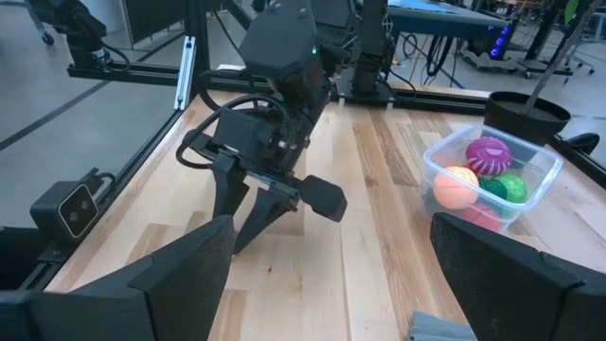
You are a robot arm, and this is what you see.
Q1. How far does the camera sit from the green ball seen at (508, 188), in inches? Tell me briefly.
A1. From the lens, the green ball seen at (508, 188) is about 15.5 in away.

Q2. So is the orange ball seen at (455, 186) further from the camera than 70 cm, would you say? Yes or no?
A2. no

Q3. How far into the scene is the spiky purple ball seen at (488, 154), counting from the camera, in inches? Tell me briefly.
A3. The distance from the camera to the spiky purple ball seen at (488, 154) is 16.1 in.

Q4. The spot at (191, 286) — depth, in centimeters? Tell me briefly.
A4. The spot at (191, 286) sits 7.5 cm from the camera.

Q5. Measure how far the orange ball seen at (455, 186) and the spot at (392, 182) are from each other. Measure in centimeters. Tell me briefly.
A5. Between the orange ball seen at (455, 186) and the spot at (392, 182), the distance is 12.7 cm.

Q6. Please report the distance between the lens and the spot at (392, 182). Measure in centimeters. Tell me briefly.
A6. The z-distance from the camera to the spot at (392, 182) is 45.6 cm.

